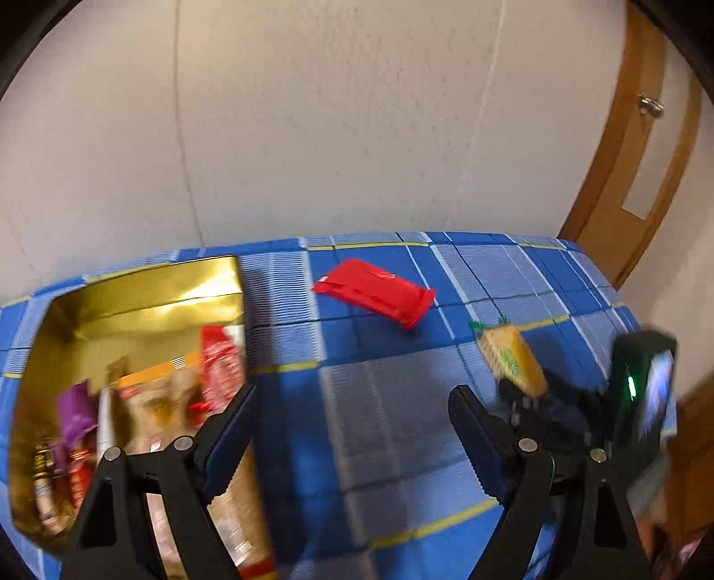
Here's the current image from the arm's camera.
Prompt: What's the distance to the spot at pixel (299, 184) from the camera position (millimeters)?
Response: About 330 mm

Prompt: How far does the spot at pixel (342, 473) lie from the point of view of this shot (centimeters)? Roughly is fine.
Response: About 18 cm

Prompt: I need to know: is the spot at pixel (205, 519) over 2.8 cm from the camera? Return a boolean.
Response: True

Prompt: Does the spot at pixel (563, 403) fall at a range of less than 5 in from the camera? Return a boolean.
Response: False

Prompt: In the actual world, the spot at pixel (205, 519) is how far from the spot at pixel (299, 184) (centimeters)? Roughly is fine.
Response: About 36 cm

